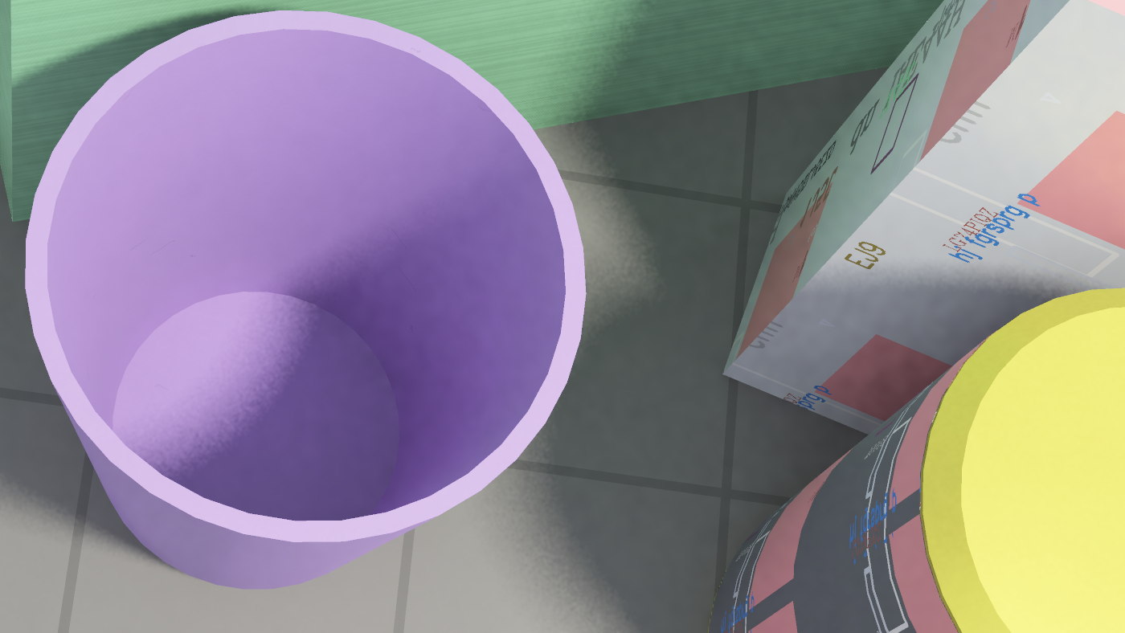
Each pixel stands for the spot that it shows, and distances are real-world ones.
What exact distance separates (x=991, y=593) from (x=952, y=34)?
0.299 feet

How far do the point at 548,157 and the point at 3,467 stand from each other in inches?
4.84

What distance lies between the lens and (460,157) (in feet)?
1.270

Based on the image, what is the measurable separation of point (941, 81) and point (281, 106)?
101mm

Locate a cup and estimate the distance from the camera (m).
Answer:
(300, 291), 0.447 m

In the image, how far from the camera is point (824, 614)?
38.0 cm

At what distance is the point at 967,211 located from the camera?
14.64 inches

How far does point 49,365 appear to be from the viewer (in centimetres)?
34.7

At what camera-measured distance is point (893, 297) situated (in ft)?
1.339

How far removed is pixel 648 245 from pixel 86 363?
119 millimetres

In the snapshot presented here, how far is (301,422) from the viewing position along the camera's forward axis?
44.3 centimetres

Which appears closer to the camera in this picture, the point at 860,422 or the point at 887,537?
the point at 887,537

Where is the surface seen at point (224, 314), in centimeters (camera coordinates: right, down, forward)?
(-6.0, 0.0, 44.6)

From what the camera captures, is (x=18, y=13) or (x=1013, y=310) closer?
(x=18, y=13)

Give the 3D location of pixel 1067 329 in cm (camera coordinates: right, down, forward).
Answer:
(6.9, 0.2, 34.6)

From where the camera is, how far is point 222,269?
0.437m

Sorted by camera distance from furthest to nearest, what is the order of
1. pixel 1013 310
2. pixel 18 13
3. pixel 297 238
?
pixel 297 238 > pixel 1013 310 > pixel 18 13

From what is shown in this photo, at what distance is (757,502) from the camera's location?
46.0 cm
